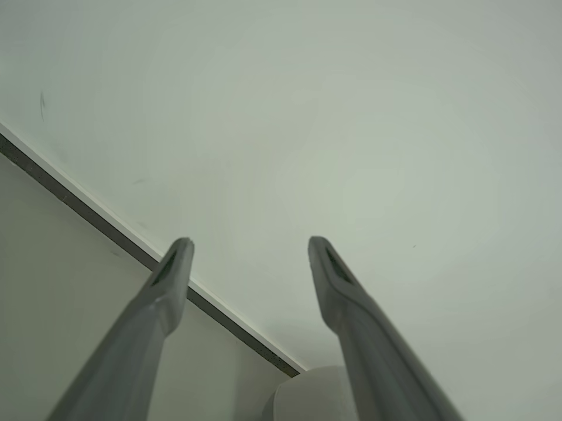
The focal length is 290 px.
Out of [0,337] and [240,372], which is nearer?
[0,337]

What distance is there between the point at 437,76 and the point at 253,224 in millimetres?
503

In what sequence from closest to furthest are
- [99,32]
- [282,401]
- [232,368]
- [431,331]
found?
[99,32] < [282,401] < [232,368] < [431,331]

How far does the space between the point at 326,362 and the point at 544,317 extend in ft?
2.256

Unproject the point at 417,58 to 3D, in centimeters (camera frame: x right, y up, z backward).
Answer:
(26.6, 29.9, -60.1)

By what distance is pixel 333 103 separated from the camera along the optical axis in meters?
0.626

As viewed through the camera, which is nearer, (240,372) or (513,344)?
(240,372)

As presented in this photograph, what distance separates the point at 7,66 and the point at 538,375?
72.56 inches

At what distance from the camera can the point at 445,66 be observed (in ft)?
2.004

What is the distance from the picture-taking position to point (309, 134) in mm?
650

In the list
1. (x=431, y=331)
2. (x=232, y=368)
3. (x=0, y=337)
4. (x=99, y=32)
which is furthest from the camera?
(x=431, y=331)

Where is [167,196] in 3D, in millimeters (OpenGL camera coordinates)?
(-279, 36, -682)

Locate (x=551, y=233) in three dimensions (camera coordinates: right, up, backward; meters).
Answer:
(0.704, -0.060, -0.802)

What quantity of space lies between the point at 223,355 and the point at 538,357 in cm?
107.7

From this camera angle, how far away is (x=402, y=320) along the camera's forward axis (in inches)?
35.87

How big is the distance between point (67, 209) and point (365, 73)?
2.484 ft

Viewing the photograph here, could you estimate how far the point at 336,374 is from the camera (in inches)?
26.09

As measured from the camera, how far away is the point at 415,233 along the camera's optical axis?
2.552ft

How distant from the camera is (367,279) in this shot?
83.3cm

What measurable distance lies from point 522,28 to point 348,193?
451mm

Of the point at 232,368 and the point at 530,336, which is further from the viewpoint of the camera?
the point at 530,336

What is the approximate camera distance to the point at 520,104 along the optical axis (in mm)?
653

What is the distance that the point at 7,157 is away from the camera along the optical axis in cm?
59.3
